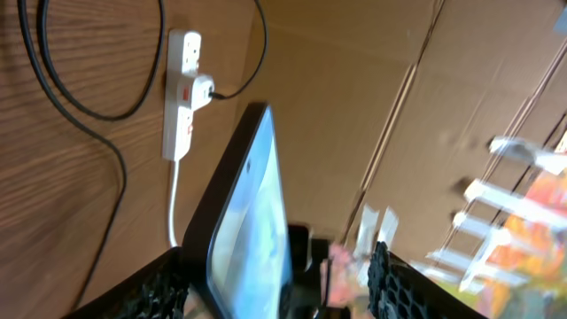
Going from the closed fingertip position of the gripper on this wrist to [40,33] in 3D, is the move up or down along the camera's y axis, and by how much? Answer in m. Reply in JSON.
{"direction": "up", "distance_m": 0.134}

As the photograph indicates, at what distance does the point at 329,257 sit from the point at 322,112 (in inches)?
23.74

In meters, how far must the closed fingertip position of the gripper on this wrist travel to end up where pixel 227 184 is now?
0.034

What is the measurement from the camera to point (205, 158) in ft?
2.292

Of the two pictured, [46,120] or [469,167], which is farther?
[469,167]

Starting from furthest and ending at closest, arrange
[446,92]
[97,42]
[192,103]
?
[446,92] > [192,103] > [97,42]

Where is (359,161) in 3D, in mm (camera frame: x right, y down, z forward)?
(224, 5, 860)

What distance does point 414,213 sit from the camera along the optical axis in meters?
0.894

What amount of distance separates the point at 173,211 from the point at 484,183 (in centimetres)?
83.9

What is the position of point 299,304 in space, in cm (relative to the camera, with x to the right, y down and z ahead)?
(1.2, 10.8, 21.5)

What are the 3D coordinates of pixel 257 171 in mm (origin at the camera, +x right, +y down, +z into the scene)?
(-9, 4, 101)

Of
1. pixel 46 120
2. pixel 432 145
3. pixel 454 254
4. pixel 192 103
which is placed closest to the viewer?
pixel 46 120

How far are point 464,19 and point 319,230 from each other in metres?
0.719

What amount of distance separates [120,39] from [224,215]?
0.324 metres

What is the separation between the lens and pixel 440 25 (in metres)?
0.705

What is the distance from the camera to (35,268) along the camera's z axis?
28.9 cm

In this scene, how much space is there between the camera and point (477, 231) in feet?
2.901

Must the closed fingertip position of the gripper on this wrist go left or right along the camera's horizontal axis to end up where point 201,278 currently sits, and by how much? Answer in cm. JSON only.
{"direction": "left", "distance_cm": 1.9}

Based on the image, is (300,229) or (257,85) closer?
(300,229)

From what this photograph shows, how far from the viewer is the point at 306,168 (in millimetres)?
893

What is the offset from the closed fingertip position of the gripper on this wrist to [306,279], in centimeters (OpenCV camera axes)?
(2.1, 7.3, 16.1)

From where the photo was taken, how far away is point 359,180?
881 mm

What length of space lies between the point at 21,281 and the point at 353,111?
744 millimetres

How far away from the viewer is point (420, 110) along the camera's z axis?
2.569ft

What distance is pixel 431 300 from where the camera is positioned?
62 millimetres

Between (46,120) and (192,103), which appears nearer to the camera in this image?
(46,120)

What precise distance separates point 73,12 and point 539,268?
1.282 metres
